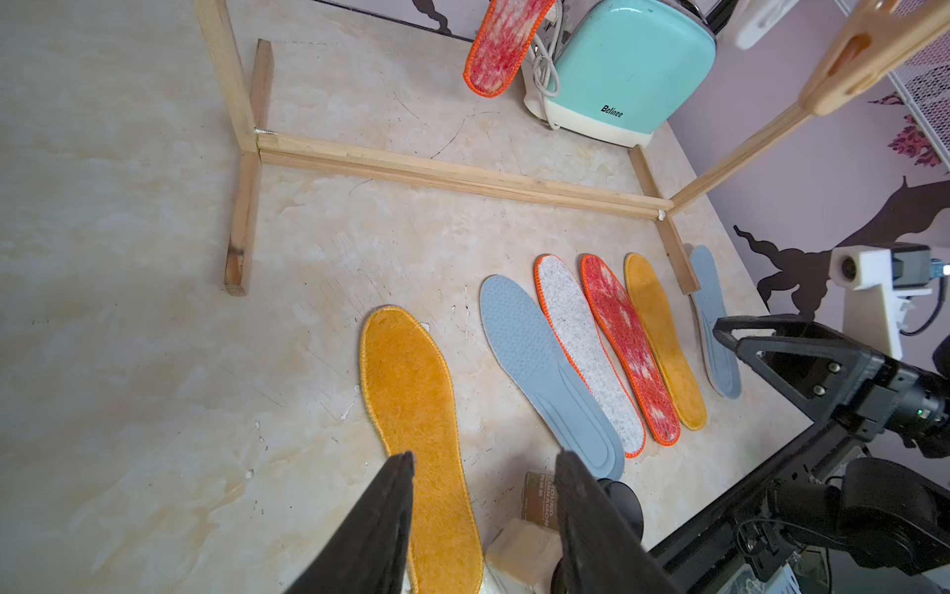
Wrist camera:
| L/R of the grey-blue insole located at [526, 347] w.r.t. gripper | right |
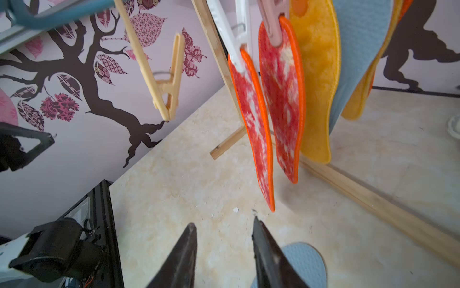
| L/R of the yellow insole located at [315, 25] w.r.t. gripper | right |
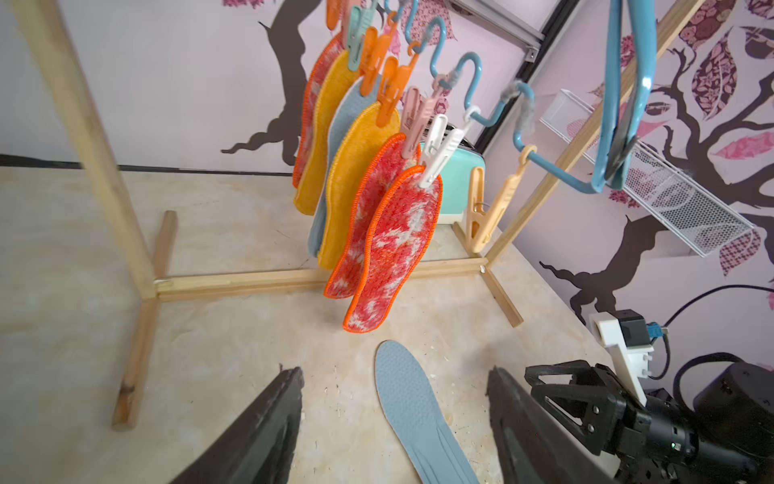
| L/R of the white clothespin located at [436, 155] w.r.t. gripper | right |
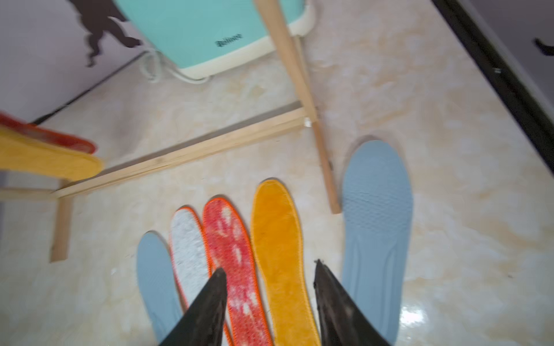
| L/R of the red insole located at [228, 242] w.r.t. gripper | left |
